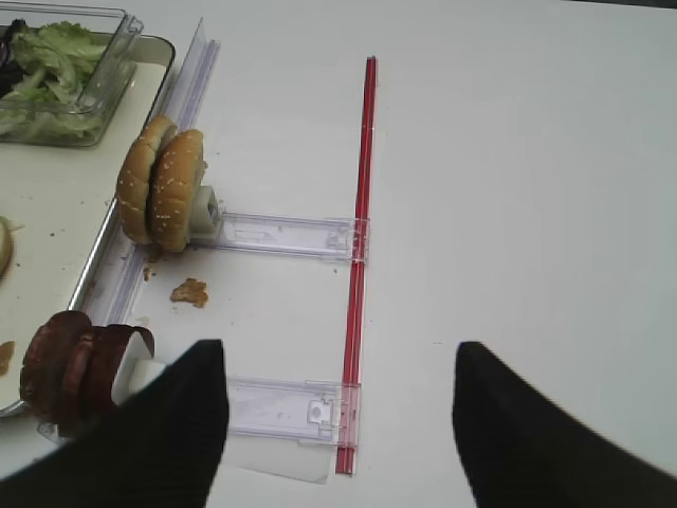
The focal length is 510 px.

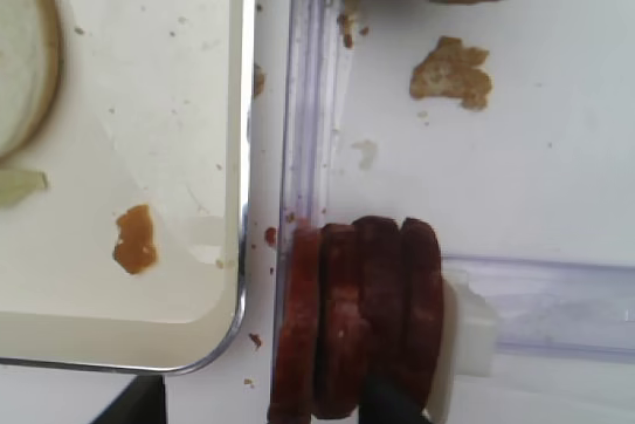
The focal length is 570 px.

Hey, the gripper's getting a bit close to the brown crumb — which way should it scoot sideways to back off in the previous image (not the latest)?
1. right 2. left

1

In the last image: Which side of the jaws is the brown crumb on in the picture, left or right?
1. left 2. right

2

